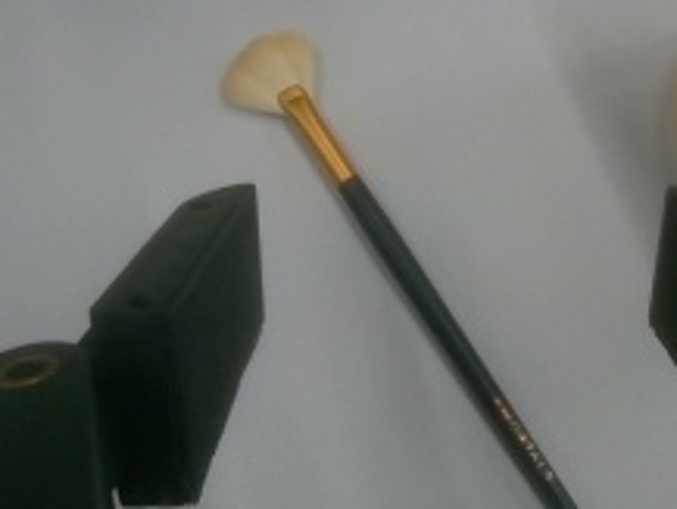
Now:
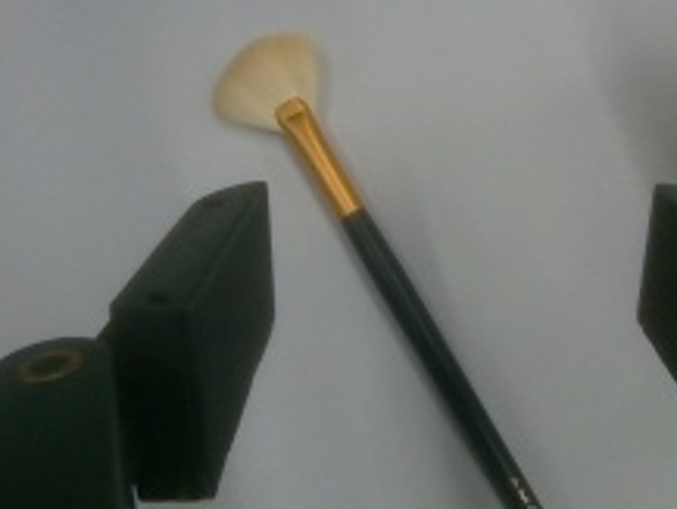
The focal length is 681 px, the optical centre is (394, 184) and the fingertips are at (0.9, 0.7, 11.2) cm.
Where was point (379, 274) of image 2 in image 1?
[377, 237]
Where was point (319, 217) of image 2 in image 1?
[320, 188]
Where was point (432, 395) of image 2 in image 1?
[439, 356]
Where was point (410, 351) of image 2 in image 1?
[412, 310]
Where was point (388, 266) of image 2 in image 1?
[384, 230]
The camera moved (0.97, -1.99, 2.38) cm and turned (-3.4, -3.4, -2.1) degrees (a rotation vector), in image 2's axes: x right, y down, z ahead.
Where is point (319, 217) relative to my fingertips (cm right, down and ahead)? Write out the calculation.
Same point in image 1: (320, 188)
Lens distortion: small
Without the rotation = (320, 188) rotated by (3.4, 3.4, 2.1) degrees = (361, 146)
Shift in y = 146 - 217 = -71 px
Pixels from centre = 146 - 184 = -38 px
Depth = (focal length · move down - pixels from centre · move ahead) / shift = (681 · (-1.99) - (-38) · 2.38) / (-71) = (-1355.19 - (-90.44)) / (-71) = -1264.75 / (-71) = 17.8 cm
Right of the camera = (x - centre x) · depth / focal length = (319 - 394) · 17.8 / 681 = -2.0 cm
Down from the camera = (y - centre y) · depth / focal length = (217 - 184) · 17.8 / 681 = 0.9 cm
From the fingertips = (right, down, depth) - fingertips = (-2.0, 0.9, 17.8) - (0.9, 0.7, 11.2) = (-2.9, 0.2, 6.6) cm
Is that point where the fingertips would close? no
